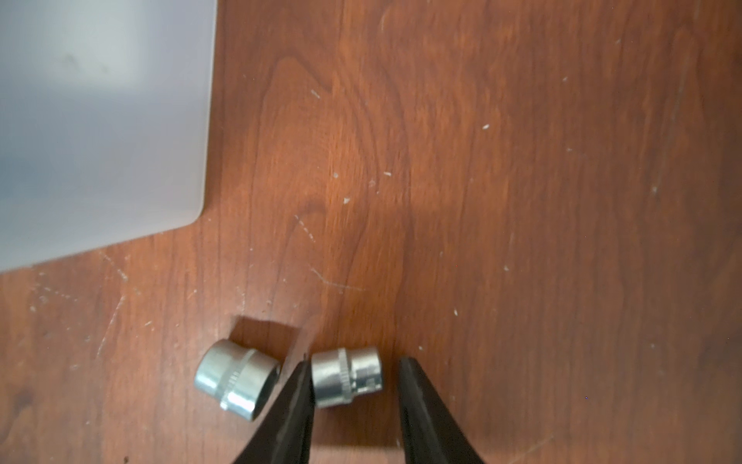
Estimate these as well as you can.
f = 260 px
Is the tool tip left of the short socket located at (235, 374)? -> No
